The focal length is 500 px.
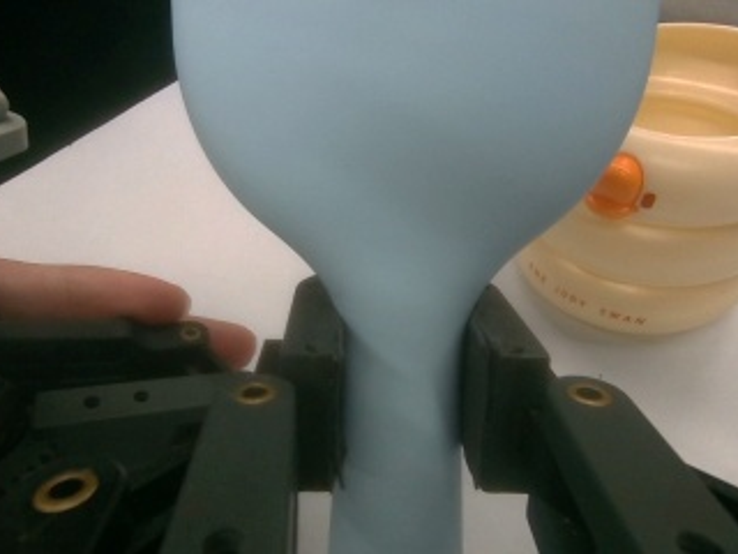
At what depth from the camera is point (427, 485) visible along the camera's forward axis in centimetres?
9.2

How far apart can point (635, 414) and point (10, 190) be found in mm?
436

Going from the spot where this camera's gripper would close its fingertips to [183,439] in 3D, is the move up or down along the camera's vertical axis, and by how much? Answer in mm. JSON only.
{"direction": "down", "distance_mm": 30}

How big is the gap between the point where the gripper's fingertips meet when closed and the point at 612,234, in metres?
0.118

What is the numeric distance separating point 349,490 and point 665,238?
0.489 feet

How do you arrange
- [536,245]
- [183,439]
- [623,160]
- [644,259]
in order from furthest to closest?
1. [536,245]
2. [644,259]
3. [623,160]
4. [183,439]

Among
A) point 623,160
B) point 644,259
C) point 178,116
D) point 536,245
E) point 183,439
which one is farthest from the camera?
point 178,116

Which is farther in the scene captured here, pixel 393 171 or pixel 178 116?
pixel 178 116

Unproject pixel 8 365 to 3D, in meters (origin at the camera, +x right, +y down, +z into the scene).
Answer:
(-0.081, 0.020, 0.108)

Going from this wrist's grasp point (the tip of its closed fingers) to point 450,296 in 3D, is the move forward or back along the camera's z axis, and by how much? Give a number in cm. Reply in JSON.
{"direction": "back", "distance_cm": 2.4}

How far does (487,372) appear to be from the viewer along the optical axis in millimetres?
79

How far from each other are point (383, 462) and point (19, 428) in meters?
0.078

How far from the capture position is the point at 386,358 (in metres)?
0.089

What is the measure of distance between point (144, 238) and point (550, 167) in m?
0.289

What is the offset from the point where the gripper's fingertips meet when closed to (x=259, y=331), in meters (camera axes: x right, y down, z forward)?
(-0.060, 0.021, 0.144)

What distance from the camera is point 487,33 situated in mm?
72

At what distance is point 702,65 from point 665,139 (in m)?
0.083

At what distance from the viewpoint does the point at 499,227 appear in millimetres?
86

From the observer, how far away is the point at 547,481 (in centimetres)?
7.4

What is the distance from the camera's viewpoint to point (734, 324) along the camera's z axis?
0.229 m

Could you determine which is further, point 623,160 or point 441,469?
point 623,160

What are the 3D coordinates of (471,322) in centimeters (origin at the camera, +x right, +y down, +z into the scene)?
(1.8, 0.8, 9.0)

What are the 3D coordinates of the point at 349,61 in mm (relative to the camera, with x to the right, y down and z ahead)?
(-3, -32, 73)

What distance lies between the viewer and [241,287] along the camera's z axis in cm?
27.8

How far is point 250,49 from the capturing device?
75mm

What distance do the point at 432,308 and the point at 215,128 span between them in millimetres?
48
